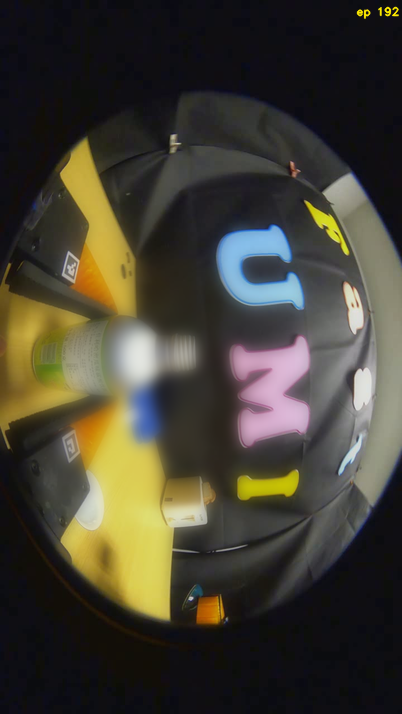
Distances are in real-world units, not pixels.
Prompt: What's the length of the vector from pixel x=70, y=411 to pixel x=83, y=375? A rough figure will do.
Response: about 0.03 metres

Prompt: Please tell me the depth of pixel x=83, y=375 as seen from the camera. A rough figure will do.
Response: about 0.10 metres

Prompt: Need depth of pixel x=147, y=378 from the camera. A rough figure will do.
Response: about 0.12 metres

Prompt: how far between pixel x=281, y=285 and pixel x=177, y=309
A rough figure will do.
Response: about 0.39 metres

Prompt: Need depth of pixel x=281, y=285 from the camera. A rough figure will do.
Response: about 0.48 metres

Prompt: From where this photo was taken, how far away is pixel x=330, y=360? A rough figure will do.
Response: about 0.47 metres

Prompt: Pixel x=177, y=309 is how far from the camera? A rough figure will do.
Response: about 0.55 metres

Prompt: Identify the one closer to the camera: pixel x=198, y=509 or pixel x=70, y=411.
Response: pixel x=70, y=411

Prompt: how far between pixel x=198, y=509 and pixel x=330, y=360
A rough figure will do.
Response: about 0.71 metres

